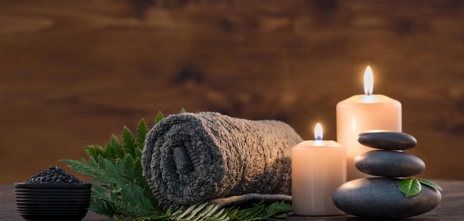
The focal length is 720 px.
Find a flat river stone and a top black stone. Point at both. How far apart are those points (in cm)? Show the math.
Flat river stone: at (383, 198), depth ≈ 76.0 cm
Top black stone: at (387, 139), depth ≈ 77.8 cm
Offset in the image plane ≈ 6.2 cm
Depth offset = 77.8 − 76.0 = 1.8 cm
Total distance = √(offset in the image plane² + depth offset²) = √(6.2² + 1.8²) = 6.5 cm
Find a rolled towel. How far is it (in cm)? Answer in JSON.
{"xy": [218, 160], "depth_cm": 74.3}
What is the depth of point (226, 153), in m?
0.753
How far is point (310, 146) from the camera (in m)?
0.837
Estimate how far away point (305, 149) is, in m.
0.838
